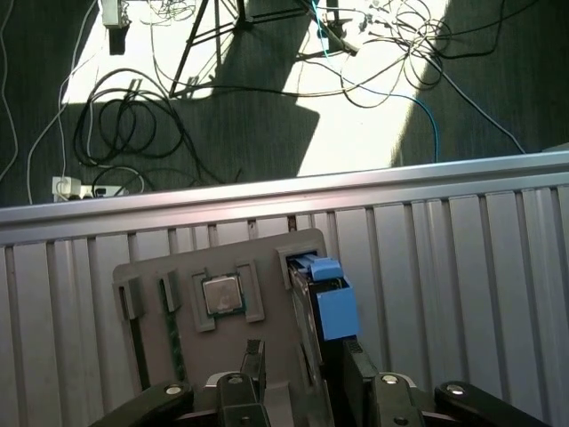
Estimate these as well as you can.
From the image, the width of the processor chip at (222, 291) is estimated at 0.03 meters.
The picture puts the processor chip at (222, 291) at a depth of 0.33 meters.
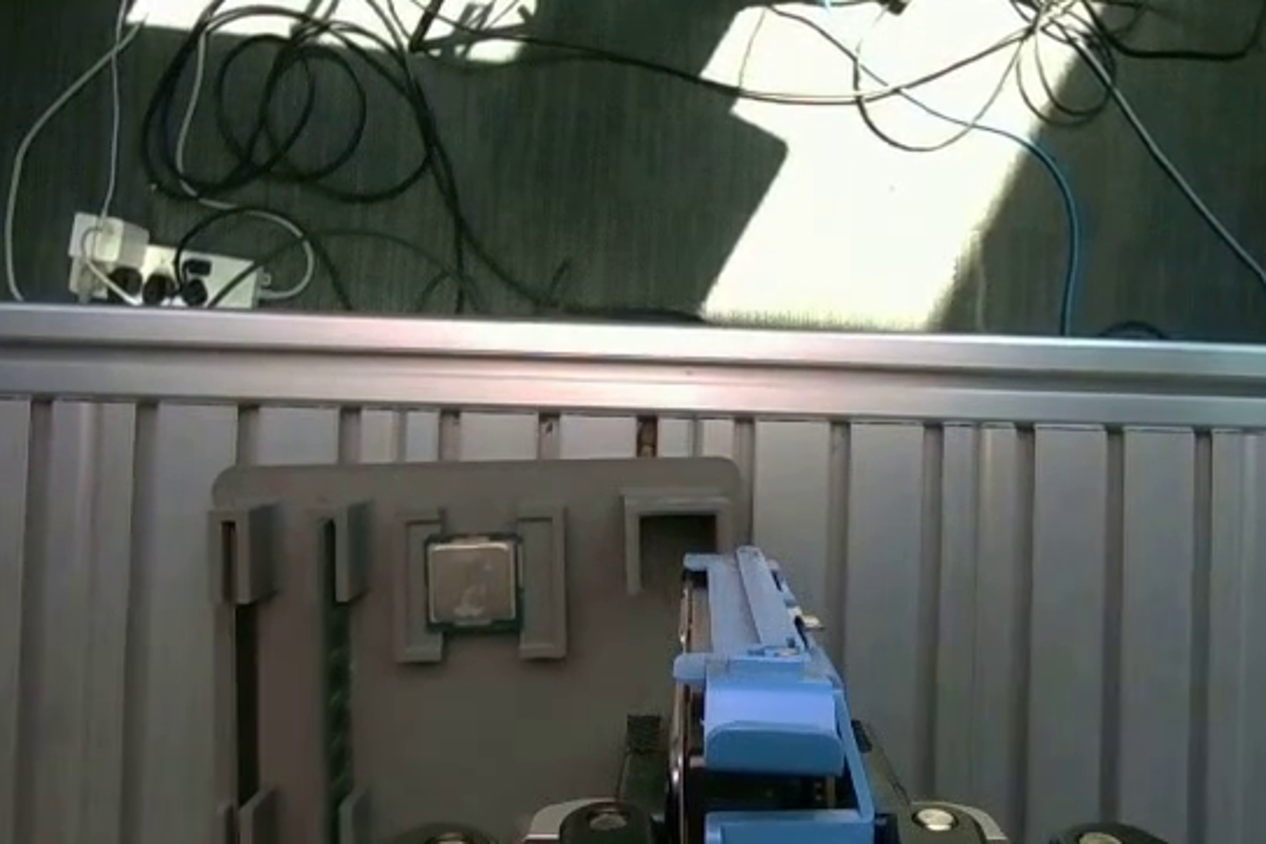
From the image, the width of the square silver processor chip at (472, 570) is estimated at 0.03 meters.
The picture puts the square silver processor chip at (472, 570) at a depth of 0.35 meters.
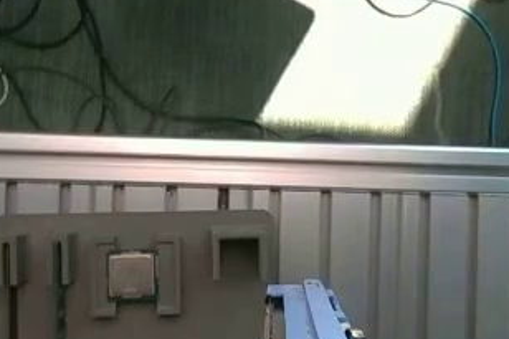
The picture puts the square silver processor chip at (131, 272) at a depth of 0.48 meters.
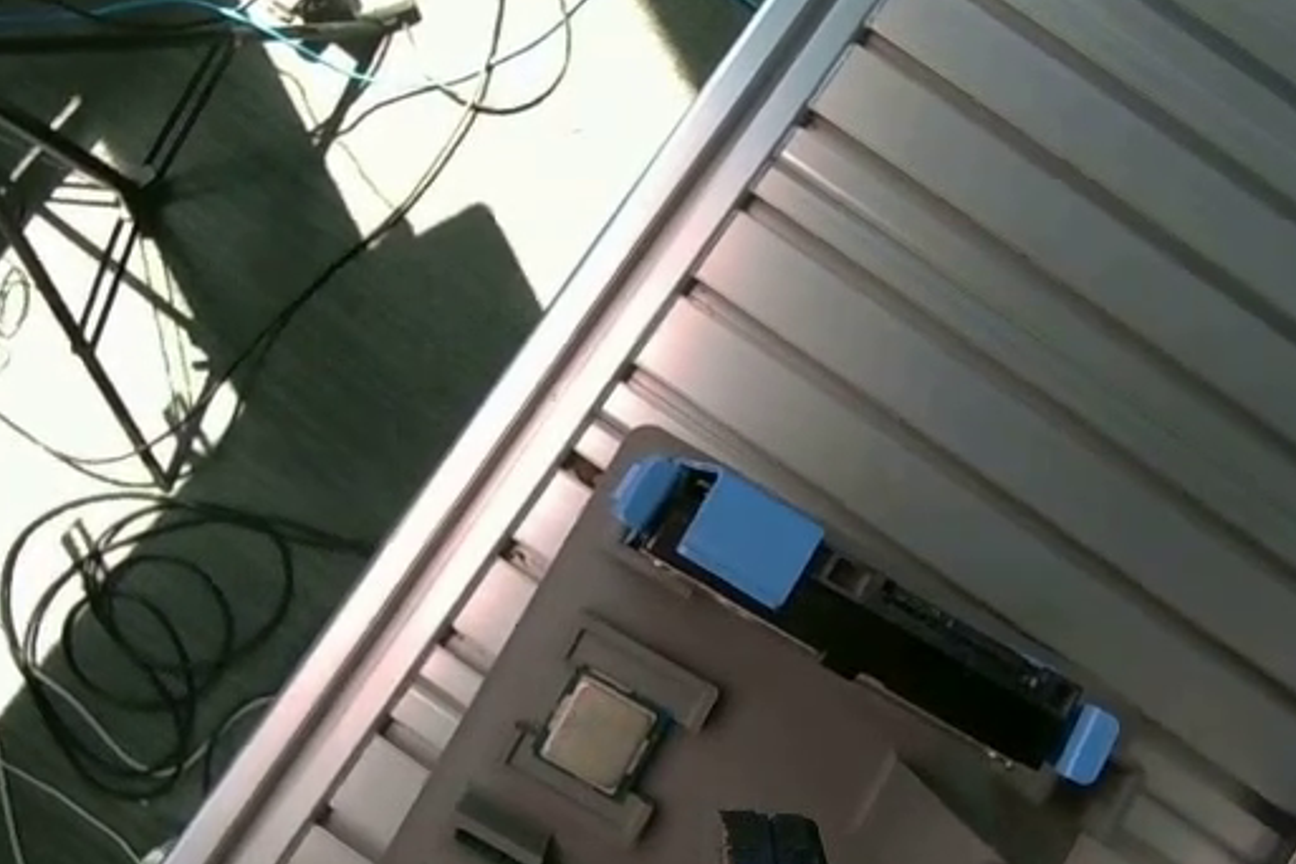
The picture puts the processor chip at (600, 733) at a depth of 0.35 meters.
